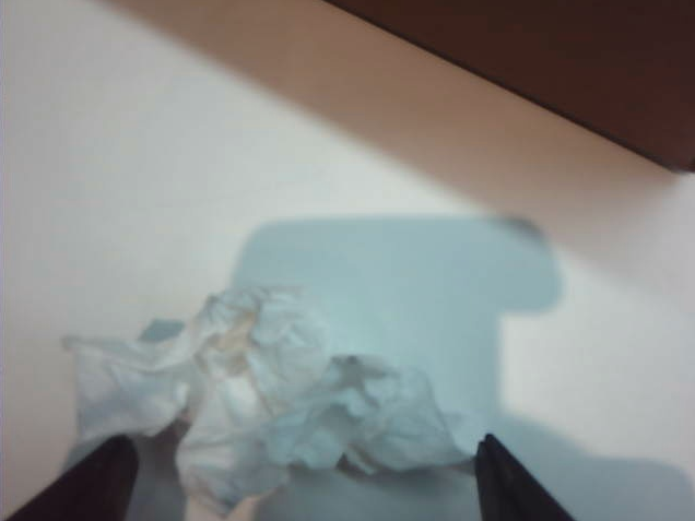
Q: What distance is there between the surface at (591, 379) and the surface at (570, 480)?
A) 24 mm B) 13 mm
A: A
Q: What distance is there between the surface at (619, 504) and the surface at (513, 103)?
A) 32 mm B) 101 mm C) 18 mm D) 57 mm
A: B
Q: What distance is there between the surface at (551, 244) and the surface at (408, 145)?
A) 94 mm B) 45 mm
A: B
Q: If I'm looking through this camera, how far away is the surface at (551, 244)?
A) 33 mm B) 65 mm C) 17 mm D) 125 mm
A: D
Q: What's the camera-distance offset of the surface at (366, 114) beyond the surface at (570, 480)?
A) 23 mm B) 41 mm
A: A
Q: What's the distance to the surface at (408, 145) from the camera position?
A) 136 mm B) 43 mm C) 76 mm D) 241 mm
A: A
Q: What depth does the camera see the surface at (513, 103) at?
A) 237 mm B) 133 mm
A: B
